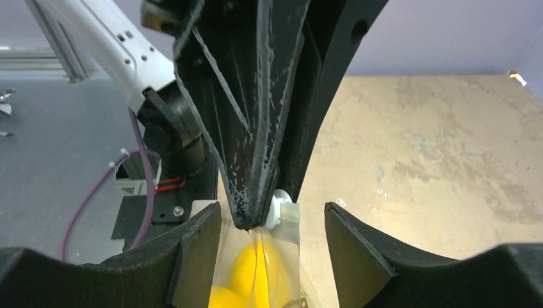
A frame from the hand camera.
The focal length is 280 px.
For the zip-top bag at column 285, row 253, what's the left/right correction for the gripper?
Right by 5 mm
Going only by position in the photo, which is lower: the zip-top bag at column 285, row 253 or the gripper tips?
The zip-top bag at column 285, row 253
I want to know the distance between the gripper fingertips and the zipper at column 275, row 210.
47 mm
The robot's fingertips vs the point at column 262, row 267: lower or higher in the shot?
Higher
